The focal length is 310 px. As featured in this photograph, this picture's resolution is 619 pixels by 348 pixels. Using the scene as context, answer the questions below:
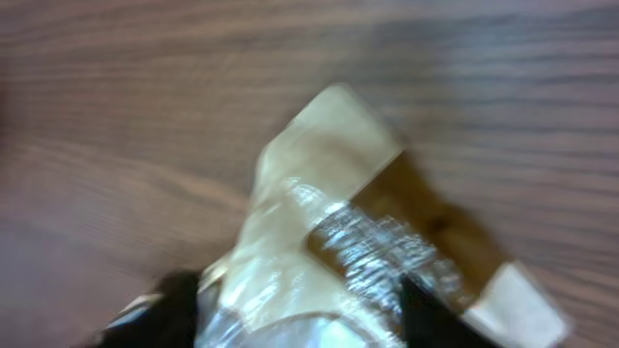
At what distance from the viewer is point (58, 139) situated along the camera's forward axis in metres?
0.208

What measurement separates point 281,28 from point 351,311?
143 mm

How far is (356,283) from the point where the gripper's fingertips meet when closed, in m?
0.070

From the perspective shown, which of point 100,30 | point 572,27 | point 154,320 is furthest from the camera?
point 100,30

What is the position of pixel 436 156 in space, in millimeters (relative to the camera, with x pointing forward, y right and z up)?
(139, 58, 7)

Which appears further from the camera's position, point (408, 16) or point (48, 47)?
point (48, 47)

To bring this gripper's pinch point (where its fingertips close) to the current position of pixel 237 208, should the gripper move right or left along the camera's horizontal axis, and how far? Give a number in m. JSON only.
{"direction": "left", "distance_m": 0.039}

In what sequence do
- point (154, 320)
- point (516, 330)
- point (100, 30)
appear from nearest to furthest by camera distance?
point (154, 320)
point (516, 330)
point (100, 30)

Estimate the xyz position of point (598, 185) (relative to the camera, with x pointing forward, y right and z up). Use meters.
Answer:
(0.123, 0.115, -0.005)

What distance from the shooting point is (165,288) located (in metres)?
0.212

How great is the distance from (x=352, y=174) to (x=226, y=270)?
9.2 cm

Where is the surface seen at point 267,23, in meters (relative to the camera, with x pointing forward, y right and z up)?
(0.147, -0.018, 0.070)

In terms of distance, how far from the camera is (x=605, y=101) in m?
0.116

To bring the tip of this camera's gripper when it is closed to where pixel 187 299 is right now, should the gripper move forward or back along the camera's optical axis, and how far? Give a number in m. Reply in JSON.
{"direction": "back", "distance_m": 0.020}

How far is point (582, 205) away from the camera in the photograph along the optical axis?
0.126 m

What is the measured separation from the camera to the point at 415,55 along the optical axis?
131 millimetres

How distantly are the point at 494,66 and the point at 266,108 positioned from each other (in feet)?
0.332

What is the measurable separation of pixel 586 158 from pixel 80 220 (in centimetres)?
29.2

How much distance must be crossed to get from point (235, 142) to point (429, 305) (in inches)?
4.97

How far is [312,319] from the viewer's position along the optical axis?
0.541 feet

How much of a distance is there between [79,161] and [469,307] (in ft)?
0.814

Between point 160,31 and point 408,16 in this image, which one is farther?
point 160,31

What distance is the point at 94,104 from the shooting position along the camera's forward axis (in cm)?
19.1

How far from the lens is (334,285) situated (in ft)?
0.521

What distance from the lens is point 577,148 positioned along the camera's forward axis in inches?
4.80

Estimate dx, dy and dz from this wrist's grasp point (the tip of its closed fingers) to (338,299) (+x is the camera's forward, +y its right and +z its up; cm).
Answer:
(6.5, 1.6, -3.0)

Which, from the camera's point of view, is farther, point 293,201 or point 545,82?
point 293,201
